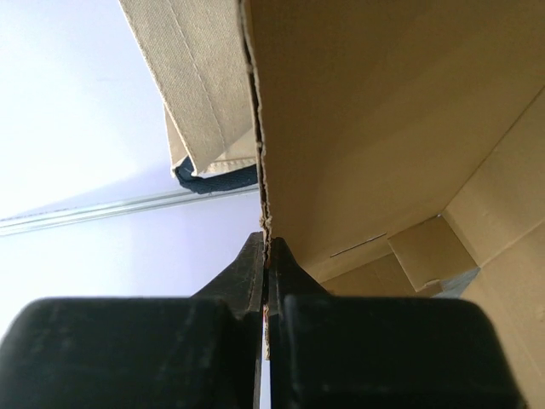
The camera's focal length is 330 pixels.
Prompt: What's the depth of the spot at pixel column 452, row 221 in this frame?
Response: 12.1 inches

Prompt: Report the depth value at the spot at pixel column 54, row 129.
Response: 24.1 inches

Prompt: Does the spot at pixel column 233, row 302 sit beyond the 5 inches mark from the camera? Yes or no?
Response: no

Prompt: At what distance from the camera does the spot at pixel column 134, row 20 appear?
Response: 6.6 inches

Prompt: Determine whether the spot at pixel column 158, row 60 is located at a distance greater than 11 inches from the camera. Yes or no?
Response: no

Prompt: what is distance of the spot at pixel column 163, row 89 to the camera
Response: 7.1 inches

